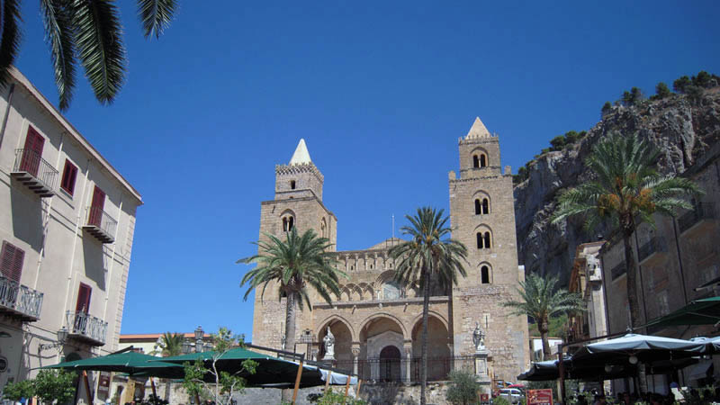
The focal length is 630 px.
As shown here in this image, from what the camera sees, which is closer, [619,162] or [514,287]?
[619,162]

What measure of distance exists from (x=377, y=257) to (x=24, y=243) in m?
33.8

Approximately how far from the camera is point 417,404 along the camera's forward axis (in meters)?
30.5

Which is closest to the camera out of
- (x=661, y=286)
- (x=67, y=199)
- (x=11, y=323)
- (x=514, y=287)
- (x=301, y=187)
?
(x=11, y=323)

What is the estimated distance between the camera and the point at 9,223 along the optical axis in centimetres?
1603

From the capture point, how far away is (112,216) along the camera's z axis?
21.4m

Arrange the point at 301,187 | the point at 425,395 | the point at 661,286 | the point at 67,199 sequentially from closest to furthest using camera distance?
the point at 67,199
the point at 661,286
the point at 425,395
the point at 301,187

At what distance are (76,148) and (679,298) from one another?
21234mm

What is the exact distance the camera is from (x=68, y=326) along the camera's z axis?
18391mm

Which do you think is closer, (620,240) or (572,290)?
(620,240)

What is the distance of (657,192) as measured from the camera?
1967 centimetres

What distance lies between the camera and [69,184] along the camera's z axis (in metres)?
19.0

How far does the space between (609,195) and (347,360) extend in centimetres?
2687

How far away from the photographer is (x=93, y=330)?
63.8ft

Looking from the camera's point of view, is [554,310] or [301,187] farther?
[301,187]

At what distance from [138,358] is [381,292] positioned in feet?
114

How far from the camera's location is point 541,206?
79125 mm

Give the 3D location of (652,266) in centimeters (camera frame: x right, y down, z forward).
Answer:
(1185, 260, 2528)

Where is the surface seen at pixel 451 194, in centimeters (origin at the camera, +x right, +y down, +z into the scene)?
(655, -55, 4478)

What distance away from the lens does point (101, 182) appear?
21.0 meters

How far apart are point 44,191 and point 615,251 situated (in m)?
24.5

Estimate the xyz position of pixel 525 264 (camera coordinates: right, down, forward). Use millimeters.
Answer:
(20544, 7669, 77750)

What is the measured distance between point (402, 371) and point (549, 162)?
4568 cm
